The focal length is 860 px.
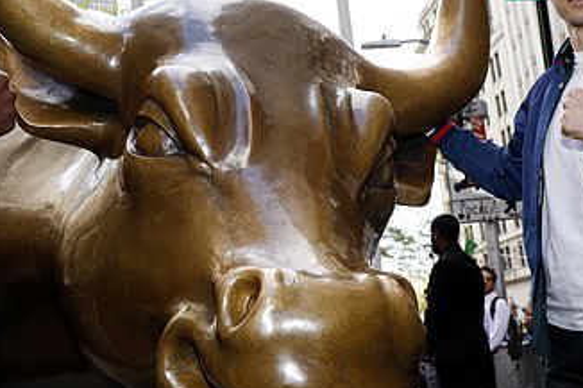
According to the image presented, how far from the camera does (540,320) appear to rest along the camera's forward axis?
3.28 m

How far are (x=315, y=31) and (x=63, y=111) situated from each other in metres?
0.78

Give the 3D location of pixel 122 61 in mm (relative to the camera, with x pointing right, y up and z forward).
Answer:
(-487, 381, 2446)

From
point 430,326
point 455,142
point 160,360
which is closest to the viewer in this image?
point 160,360

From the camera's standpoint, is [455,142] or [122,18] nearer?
[122,18]

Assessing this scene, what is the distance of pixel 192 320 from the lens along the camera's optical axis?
191 cm

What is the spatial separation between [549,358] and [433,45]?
4.04 ft

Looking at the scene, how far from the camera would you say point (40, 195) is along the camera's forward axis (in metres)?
2.75

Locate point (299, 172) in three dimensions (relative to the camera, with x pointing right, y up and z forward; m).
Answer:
(0.02, 0.05, 2.11)

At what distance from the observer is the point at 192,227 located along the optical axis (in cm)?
205

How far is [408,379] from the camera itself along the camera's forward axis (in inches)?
72.9

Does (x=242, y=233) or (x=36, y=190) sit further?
(x=36, y=190)

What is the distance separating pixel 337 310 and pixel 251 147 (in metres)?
0.53

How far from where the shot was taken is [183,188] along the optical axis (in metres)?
2.11

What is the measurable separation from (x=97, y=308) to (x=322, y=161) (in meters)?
0.70

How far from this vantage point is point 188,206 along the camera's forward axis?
2.08 meters

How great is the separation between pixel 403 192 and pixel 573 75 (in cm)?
91

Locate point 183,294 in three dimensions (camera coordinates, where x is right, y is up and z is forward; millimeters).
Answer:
(-254, -234, 2016)

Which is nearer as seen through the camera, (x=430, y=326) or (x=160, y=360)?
(x=160, y=360)

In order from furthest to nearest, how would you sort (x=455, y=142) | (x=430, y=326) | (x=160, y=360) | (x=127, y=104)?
(x=430, y=326), (x=455, y=142), (x=127, y=104), (x=160, y=360)

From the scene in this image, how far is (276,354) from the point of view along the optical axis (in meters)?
1.71

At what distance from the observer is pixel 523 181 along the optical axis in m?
3.46

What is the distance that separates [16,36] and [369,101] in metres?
1.02
